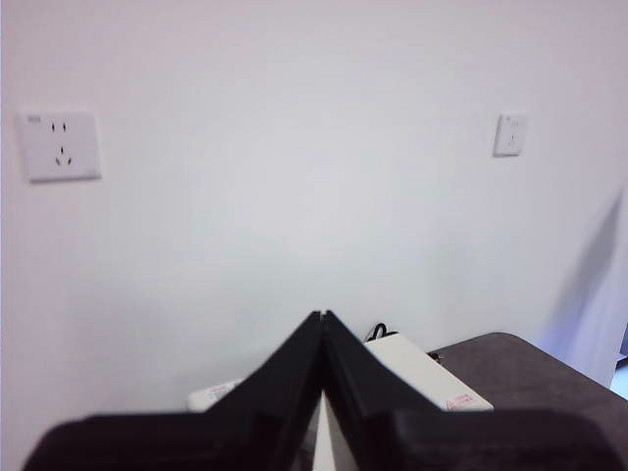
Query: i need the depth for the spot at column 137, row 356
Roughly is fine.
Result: 29 in
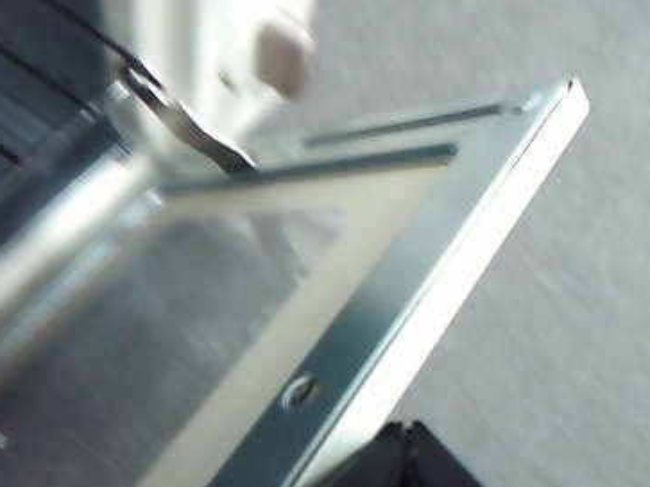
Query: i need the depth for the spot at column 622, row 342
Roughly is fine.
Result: 13 in
